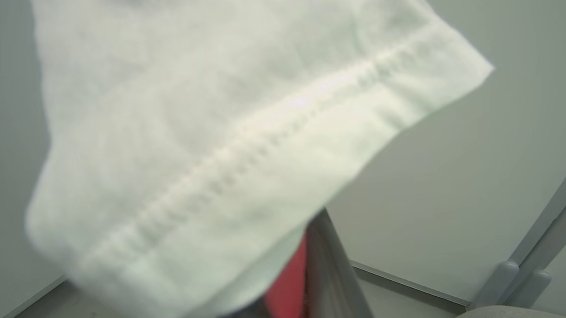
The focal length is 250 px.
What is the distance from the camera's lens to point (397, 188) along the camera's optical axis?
0.564 m

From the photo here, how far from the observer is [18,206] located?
0.434m

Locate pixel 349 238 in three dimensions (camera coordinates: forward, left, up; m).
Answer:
(0.661, -0.179, -0.216)

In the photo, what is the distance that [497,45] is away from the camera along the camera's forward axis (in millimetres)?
403

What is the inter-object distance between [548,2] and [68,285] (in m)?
1.170

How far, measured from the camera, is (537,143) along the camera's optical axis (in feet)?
1.428

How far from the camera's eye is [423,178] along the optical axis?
535 mm

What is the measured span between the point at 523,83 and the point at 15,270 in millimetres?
1009

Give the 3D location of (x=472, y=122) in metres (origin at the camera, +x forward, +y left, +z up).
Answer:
(0.463, -0.368, 0.070)

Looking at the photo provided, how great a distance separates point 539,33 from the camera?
376 millimetres

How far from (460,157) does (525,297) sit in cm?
37.6

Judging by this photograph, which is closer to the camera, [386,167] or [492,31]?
[492,31]

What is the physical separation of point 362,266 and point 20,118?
0.822 m

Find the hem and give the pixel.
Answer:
[247, 153]

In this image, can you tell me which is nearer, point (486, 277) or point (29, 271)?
point (29, 271)

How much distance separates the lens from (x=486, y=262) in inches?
21.56

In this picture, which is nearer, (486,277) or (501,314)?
(501,314)

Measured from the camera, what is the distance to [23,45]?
0.382 metres
